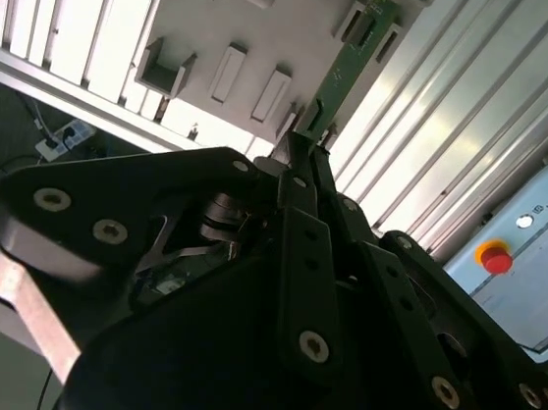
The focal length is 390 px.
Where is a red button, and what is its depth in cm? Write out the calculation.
Pixel: (496, 259)
Edges: (485, 250), (506, 271)
Size in pixels = √((506 − 485)² + (271 − 250)²) = 30 px
Real size ≈ 3.0 cm
Distance = focal length × real size / size in pixels = 390 × 3.0 / 30 = 39.0 cm
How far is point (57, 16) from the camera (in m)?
0.361
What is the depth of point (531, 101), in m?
0.380
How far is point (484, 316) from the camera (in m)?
0.100
